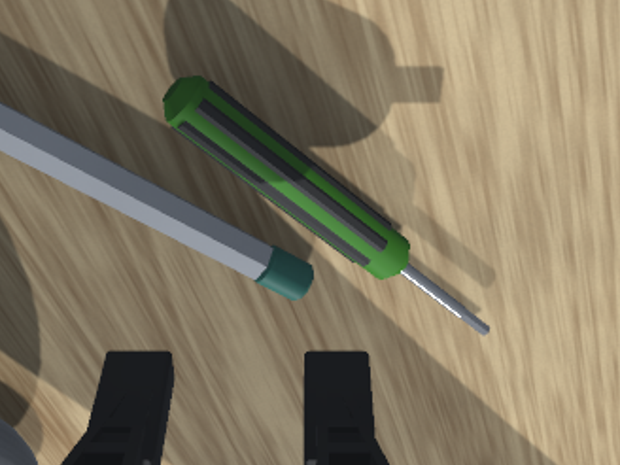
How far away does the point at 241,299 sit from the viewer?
0.222 meters

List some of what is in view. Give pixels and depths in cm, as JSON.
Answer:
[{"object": "pencil", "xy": [70, 163], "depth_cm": 18.4}, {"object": "screwdriver", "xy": [295, 184], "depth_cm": 18.5}]

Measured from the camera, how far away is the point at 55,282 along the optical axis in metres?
0.218

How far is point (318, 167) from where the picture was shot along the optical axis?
190 millimetres

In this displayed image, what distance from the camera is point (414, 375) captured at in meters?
0.241

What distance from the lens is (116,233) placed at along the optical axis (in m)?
0.208

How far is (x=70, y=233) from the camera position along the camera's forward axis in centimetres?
20.8

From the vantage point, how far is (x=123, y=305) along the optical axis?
22.3 centimetres

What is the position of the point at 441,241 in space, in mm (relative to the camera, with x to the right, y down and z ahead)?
(33, 2, 211)

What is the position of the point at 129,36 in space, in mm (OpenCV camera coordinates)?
(-38, -41, 176)

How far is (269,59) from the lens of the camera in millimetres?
180
